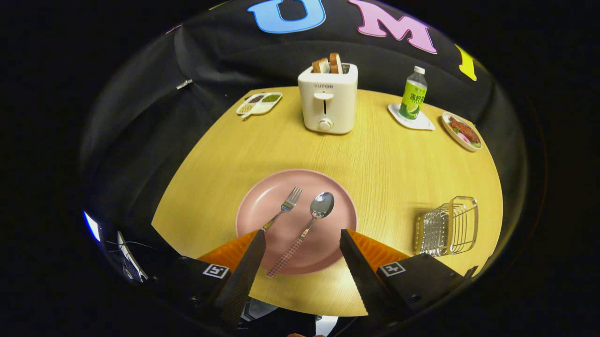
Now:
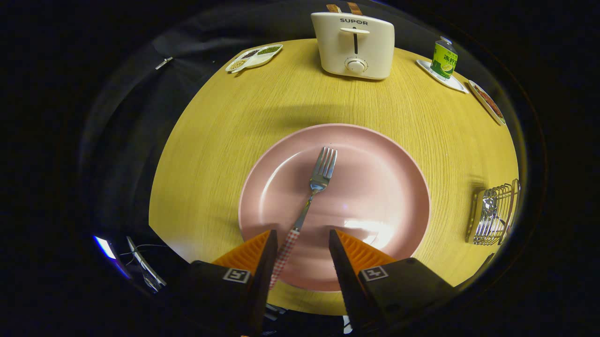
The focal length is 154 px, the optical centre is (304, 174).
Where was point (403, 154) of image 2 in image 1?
[343, 189]
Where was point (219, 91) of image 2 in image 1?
[229, 132]
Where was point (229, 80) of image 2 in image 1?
[238, 123]
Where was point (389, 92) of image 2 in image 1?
[349, 144]
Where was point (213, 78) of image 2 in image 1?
[224, 116]
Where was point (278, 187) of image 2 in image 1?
[262, 206]
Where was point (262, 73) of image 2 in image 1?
[263, 122]
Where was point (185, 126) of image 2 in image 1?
[199, 155]
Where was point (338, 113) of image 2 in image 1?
[308, 162]
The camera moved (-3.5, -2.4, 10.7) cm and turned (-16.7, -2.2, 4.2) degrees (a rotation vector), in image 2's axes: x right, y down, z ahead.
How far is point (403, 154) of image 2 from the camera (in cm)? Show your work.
Same point in image 1: (343, 189)
Lens distortion: too large to triangulate
Depth by eye ≈ 14.3 cm
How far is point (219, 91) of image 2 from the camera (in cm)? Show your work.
Same point in image 1: (229, 132)
Lens distortion: too large to triangulate
Depth by eye ≈ 28.6 cm
